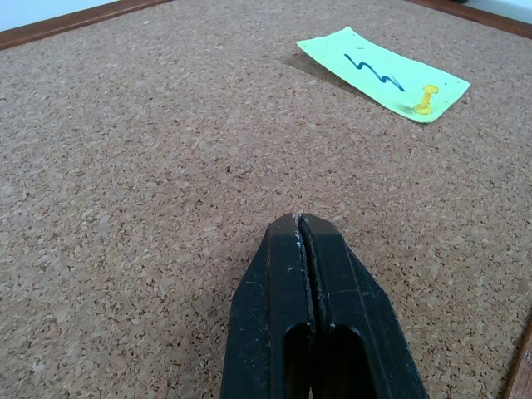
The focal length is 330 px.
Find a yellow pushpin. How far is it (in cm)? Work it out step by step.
Pixel: (421, 108)
Endpoints: (421, 113), (431, 85)
Size in pixels = sqrt((431 - 421)**2 + (113 - 85)**2) = 30 px
Physical size ~ 1.5 cm
Depth = focal length * physical size / size in pixels = 330 * 1.5 / 30 = 16.5 cm
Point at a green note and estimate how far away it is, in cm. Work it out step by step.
Pixel: (394, 79)
Endpoints: (307, 40), (449, 105)
Size in pixels = sqrt((449 - 307)**2 + (105 - 40)**2) = 156 px
Physical size ~ 8.6 cm
Depth = focal length * physical size / size in pixels = 330 * 8.6 / 156 = 18.2 cm
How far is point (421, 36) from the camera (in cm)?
21.0
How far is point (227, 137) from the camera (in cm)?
13.8
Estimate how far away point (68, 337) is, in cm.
8.7
